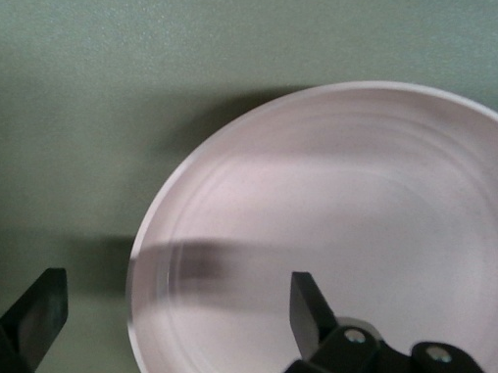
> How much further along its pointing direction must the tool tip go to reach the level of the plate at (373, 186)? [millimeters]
15
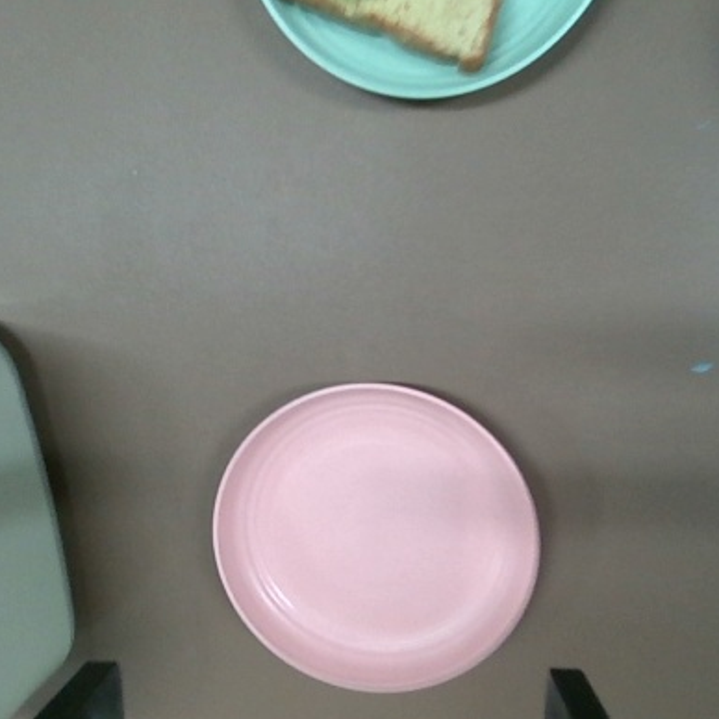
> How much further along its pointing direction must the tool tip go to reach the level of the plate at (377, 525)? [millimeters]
292
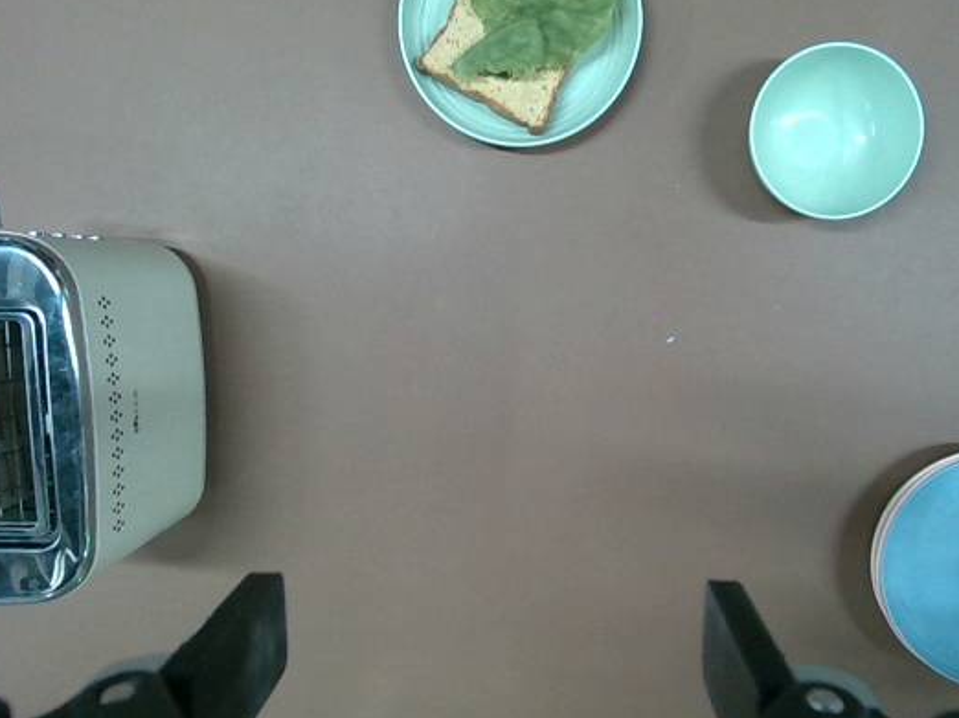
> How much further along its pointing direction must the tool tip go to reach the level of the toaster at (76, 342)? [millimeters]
300
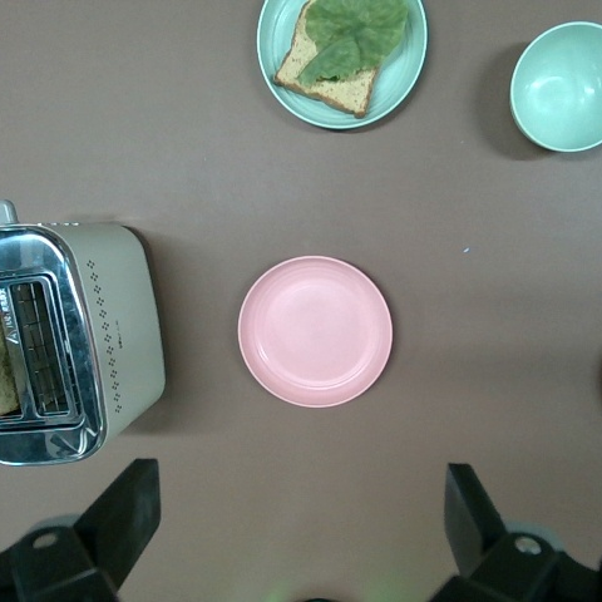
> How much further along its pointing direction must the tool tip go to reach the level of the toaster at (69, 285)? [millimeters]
318
